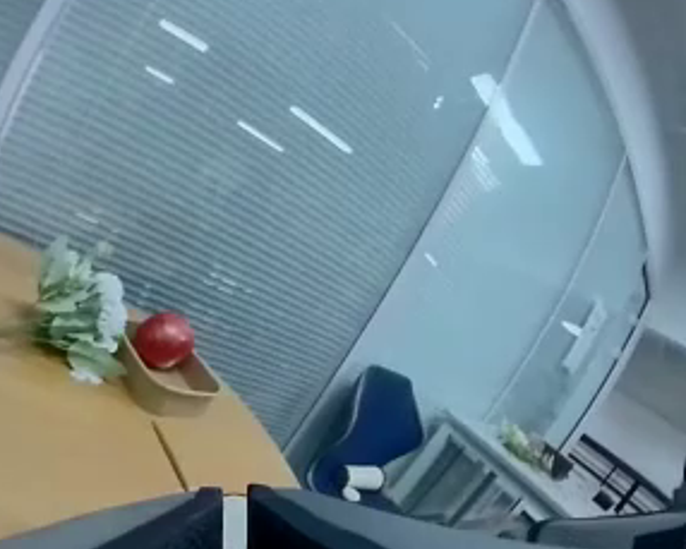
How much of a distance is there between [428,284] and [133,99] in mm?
985

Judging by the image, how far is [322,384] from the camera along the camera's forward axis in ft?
3.67

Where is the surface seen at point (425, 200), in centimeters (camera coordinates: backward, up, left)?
(-111.9, 21.9, -24.8)

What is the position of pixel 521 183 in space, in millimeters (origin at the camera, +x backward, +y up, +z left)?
(-1362, 334, -666)

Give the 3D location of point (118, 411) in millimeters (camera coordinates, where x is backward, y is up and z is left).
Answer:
(-315, -147, 231)

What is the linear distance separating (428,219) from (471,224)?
198 millimetres

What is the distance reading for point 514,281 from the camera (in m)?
1.52

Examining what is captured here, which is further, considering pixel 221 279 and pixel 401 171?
pixel 401 171

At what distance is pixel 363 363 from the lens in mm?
1166

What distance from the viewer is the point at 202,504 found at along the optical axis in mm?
84

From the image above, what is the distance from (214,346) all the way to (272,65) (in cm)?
69.3

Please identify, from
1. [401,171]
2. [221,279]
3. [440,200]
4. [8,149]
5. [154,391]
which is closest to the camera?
[154,391]

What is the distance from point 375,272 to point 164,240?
60.6 centimetres

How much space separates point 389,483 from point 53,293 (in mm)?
1618

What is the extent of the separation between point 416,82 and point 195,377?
945 millimetres

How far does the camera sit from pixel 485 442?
1373 mm

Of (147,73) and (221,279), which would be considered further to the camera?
(221,279)

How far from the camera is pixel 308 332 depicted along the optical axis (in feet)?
3.37

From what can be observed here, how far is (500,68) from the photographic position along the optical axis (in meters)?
1.15

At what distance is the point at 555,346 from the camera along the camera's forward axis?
2.00 m

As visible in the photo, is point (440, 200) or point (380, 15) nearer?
point (380, 15)

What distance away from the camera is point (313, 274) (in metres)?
0.98

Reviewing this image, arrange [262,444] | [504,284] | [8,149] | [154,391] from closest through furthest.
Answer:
[154,391]
[262,444]
[8,149]
[504,284]
